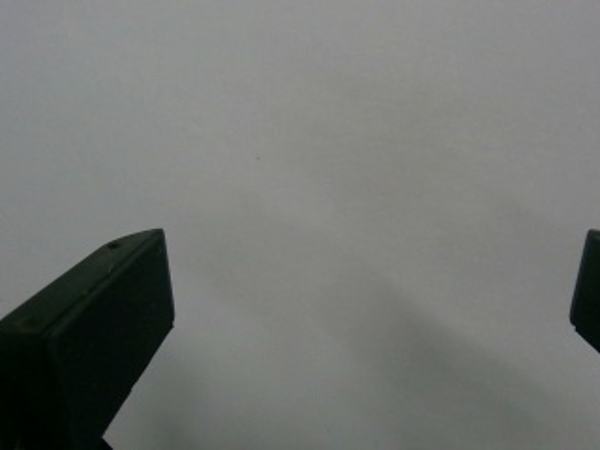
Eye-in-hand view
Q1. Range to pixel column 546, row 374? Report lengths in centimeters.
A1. Pixel column 546, row 374 sits about 13.4 centimeters away.

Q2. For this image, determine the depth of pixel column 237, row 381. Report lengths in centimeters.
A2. 14.6 centimeters.

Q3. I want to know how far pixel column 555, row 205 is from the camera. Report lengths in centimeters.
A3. It's 15.4 centimeters away.

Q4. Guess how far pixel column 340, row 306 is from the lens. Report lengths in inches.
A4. Around 6.0 inches.

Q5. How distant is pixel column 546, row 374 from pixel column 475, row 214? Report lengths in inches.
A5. Around 2.5 inches, point to point.

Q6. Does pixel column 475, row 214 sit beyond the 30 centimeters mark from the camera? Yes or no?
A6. No

